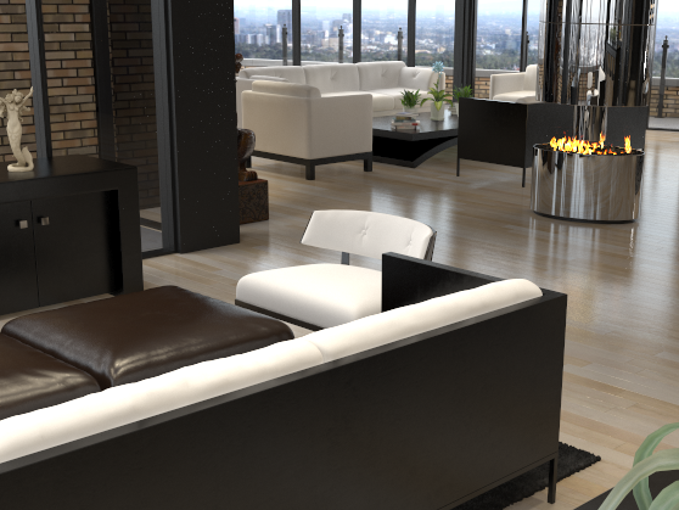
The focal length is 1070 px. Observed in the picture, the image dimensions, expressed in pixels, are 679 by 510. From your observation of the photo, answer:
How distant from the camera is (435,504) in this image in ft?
10.4

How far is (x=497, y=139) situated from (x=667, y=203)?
5.60 ft

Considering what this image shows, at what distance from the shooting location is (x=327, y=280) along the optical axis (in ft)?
15.6

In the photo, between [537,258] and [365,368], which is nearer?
[365,368]

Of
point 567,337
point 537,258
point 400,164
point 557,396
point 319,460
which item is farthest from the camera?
point 400,164

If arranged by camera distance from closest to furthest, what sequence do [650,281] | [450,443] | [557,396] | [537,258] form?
1. [450,443]
2. [557,396]
3. [650,281]
4. [537,258]

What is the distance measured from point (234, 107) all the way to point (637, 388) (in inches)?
143

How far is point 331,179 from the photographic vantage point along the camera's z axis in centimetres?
1005

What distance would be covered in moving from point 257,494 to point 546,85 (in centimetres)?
609

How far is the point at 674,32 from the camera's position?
13629 mm

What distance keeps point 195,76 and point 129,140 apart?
60cm

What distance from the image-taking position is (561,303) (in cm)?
345

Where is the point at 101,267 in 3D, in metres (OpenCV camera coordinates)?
(-1.32, 0.07, 6.07)

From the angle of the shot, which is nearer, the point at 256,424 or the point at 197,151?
the point at 256,424

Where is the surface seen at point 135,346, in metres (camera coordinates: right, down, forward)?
(-0.72, 0.32, 3.84)

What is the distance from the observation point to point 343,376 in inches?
110

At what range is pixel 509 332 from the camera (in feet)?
10.7

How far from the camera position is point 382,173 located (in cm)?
1041

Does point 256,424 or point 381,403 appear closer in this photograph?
point 256,424

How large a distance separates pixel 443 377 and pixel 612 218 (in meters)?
5.37

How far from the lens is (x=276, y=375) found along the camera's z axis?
2.71m

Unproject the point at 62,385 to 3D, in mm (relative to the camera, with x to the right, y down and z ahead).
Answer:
(-902, 427, 3560)

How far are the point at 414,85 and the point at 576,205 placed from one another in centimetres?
552
